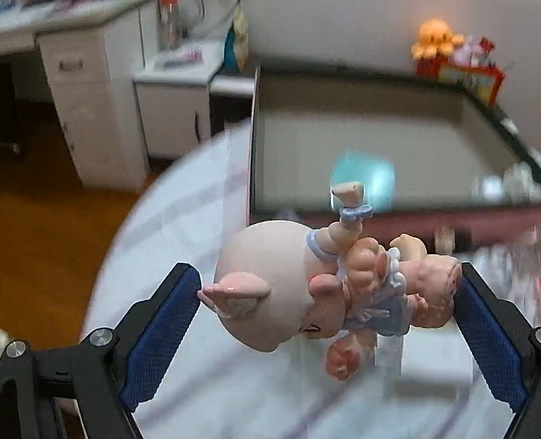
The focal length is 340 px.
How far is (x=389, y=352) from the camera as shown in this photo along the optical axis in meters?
0.20

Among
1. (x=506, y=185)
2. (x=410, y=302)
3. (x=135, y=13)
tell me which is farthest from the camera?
(x=135, y=13)

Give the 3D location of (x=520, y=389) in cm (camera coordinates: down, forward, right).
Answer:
(4.2, 5.4, 5.3)

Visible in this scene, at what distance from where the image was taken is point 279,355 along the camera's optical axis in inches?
8.01

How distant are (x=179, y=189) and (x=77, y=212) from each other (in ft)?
3.82

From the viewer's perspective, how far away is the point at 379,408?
0.18 meters

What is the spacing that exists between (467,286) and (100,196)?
1.44m

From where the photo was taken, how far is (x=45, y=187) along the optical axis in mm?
1303

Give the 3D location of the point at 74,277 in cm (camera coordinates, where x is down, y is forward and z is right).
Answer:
(21.9, 102.5, -68.3)

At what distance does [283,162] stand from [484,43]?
1.35 metres

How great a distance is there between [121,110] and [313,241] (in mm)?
1196

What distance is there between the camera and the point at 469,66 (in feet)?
3.38

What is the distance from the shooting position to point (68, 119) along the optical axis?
1.09m

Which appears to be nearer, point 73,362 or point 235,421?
point 73,362

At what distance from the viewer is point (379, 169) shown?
270mm

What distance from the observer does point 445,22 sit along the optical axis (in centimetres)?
109.6

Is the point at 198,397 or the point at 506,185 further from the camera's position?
the point at 506,185

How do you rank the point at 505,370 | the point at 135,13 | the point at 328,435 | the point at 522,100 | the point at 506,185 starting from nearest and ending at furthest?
the point at 505,370 → the point at 328,435 → the point at 506,185 → the point at 135,13 → the point at 522,100

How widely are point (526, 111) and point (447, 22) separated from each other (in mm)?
667

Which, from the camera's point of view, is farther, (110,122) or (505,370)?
(110,122)

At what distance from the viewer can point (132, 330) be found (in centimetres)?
8.0

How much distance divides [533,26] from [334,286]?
5.522 ft

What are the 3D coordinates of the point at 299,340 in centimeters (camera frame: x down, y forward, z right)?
(7.9, 21.1, 1.6)
